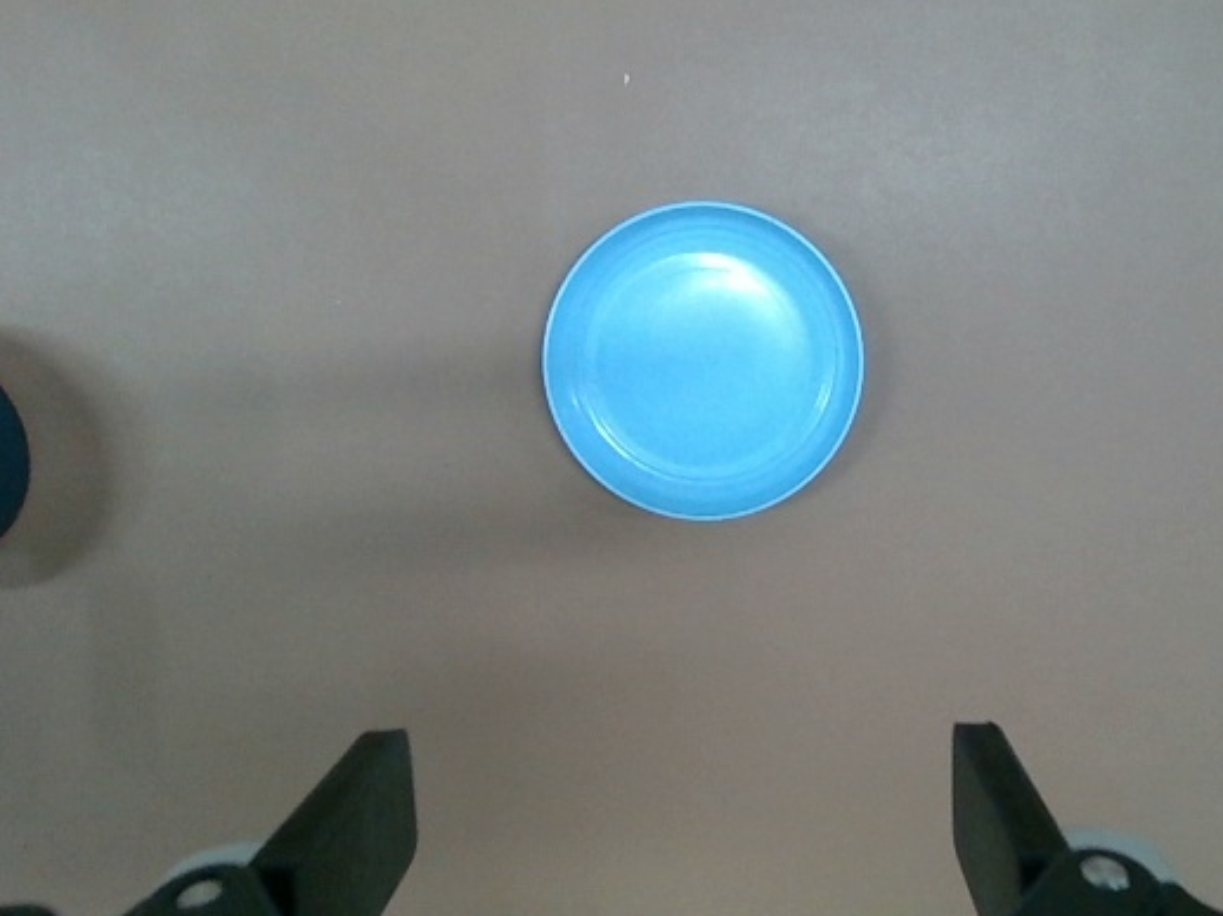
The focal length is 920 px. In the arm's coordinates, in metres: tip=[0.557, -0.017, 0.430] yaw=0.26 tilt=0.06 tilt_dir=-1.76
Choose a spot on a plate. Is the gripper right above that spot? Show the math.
Plate: pixel (703, 360)
Spot straight below the gripper: (735, 392)
Offset right in the image ≈ -0.021 m
Offset up in the image ≈ 0.020 m
Image right, in the arm's axes = (cos(yaw), sin(yaw)) = (cos(0.26), sin(0.26)) = (0.966, 0.257)
Image up, in the arm's axes = (-sin(yaw), cos(yaw)) = (-0.257, 0.966)
Move = offset right · image right + offset up · image up = -0.021 · (0.966, 0.257) + 0.020 · (-0.257, 0.966) = (-0.025, 0.014) m
New position = tip + move = (0.557, -0.017) + (-0.025, 0.014) = (0.532, -0.003) m
Distance to move = √((-0.025)² + 0.014²) = 0.029 m
Lined up (within 0.02 m)? 0.029 ≥ 0.02, so no
